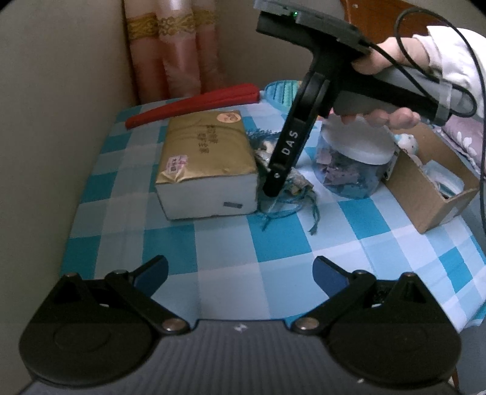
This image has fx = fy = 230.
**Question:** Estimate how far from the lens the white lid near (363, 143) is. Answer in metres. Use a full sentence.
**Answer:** Along the camera's viewing axis, the white lid near (363, 143) is 0.215 m out.

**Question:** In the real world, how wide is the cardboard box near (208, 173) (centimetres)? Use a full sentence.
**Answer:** The estimated width of the cardboard box near (208, 173) is 8.9 cm.

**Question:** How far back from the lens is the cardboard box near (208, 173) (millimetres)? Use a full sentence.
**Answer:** From the lens, the cardboard box near (208, 173) is about 194 mm away.

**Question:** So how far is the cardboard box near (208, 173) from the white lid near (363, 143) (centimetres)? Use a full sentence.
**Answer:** The actual distance between the cardboard box near (208, 173) and the white lid near (363, 143) is close to 16.8 cm.

